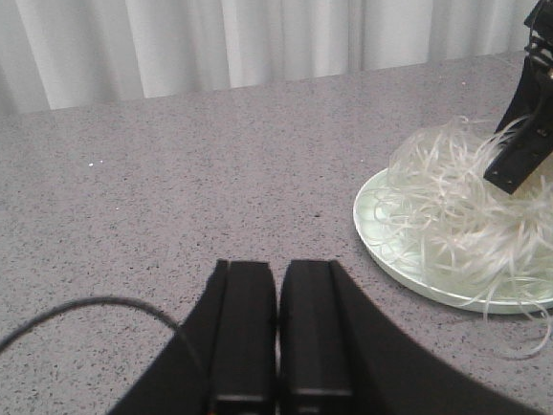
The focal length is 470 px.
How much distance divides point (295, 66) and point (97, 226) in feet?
1.338

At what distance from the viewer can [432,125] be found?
538 mm

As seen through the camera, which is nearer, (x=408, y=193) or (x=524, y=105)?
(x=524, y=105)

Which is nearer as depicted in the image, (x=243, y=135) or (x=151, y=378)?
(x=151, y=378)

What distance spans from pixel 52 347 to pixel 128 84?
46.1 cm

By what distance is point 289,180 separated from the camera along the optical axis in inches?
18.33

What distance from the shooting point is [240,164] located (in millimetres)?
497

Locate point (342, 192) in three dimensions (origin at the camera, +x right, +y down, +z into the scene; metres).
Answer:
(0.063, -0.014, 0.442)

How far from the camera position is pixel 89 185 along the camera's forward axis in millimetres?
486

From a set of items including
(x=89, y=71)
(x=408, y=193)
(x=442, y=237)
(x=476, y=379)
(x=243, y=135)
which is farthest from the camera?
(x=89, y=71)

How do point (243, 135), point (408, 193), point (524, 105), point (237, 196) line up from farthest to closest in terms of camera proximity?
point (243, 135) > point (237, 196) > point (408, 193) > point (524, 105)

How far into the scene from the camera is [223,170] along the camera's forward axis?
1.610 feet

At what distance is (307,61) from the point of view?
700 mm

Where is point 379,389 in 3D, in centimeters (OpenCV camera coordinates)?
(1.4, 2.5, 6.7)

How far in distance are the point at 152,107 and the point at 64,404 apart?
1.454 feet

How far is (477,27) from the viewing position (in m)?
0.709

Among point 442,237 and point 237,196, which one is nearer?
point 442,237

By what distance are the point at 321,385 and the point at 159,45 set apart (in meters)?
0.642

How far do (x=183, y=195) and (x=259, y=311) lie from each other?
1.227 ft

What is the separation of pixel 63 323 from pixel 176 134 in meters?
0.292

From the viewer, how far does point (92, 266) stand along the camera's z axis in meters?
0.382

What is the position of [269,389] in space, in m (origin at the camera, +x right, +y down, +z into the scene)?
(-0.001, 0.029, 0.077)

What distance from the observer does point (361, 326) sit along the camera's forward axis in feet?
0.277
